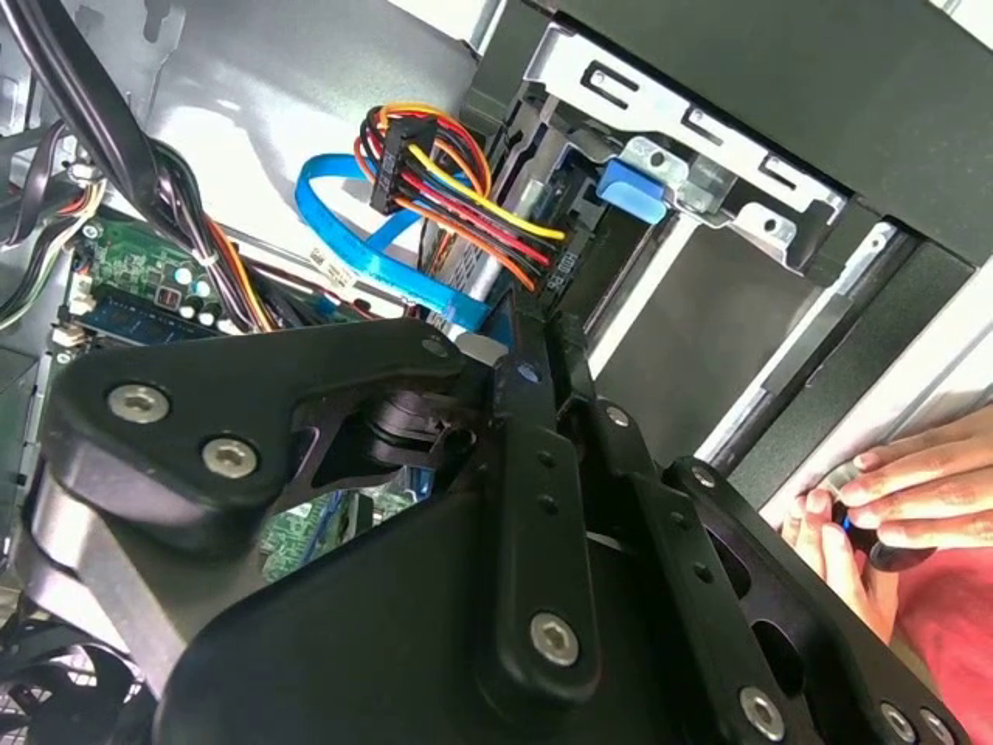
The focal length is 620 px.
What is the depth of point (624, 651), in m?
0.077
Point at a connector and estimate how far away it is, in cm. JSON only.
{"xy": [405, 132], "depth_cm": 14.8}
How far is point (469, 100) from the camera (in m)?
0.127
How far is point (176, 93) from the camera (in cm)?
27.2
